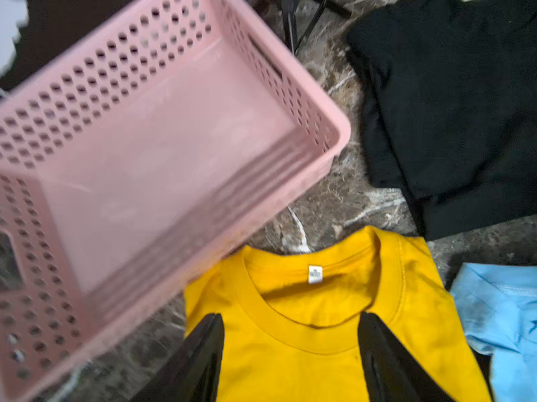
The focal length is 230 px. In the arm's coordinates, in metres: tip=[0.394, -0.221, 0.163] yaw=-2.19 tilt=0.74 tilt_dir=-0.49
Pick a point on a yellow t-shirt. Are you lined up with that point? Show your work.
Yellow t-shirt: at (292, 352)
Where the gripper would land if lowered straight down: (307, 287)
Offset right in the picture ≈ -0.015 m
Offset up in the picture ≈ -0.053 m
Picture right, in the arm's axes = (cos(yaw), sin(yaw)) = (cos(-2.19), sin(-2.19)) = (-0.580, -0.814)
Picture up, in the arm's axes = (-sin(yaw), cos(yaw)) = (0.814, -0.580)
Move = offset right * picture right + offset up * picture up = -0.015 * (-0.580, -0.814) + (-0.053) * (0.814, -0.580) = (-0.034, 0.043) m
New position = tip + move = (0.394, -0.221) + (-0.034, 0.043) = (0.360, -0.178) m
Distance to move = sqrt((-0.034)^2 + 0.043^2) = 0.055 m
Lined up (within 0.02 m)? 0.055 >= 0.02, so no
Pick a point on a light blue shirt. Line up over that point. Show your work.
Light blue shirt: at (535, 319)
Where the gripper would land if lowered straight down: (307, 287)
Offset right in the picture ≈ 0.187 m
Offset up in the picture ≈ -0.021 m
Picture right, in the arm's axes = (cos(yaw), sin(yaw)) = (cos(-2.19), sin(-2.19)) = (-0.580, -0.814)
Picture up, in the arm's axes = (-sin(yaw), cos(yaw)) = (0.814, -0.580)
Move = offset right * picture right + offset up * picture up = 0.187 * (-0.580, -0.814) + (-0.021) * (0.814, -0.580) = (-0.126, -0.140) m
New position = tip + move = (0.394, -0.221) + (-0.126, -0.140) = (0.268, -0.361) m
Distance to move = sqrt((-0.126)^2 + (-0.140)^2) = 0.188 m
Lined up before moving (within 0.02 m)? 0.188 >= 0.02, so no
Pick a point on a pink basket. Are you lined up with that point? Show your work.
Pink basket: at (146, 151)
Where the gripper would land if lowered straight down: (307, 287)
Offset right in the picture ≈ -0.203 m
Offset up in the picture ≈ 0.154 m
Picture right, in the arm's axes = (cos(yaw), sin(yaw)) = (cos(-2.19), sin(-2.19)) = (-0.580, -0.814)
Picture up, in the arm's axes = (-sin(yaw), cos(yaw)) = (0.814, -0.580)
Move = offset right * picture right + offset up * picture up = -0.203 * (-0.580, -0.814) + 0.154 * (0.814, -0.580) = (0.243, 0.076) m
New position = tip + move = (0.394, -0.221) + (0.243, 0.076) = (0.637, -0.145) m
Distance to move = sqrt(0.243^2 + 0.076^2) = 0.255 m
Lined up (within 0.02 m)? 0.255 >= 0.02, so no
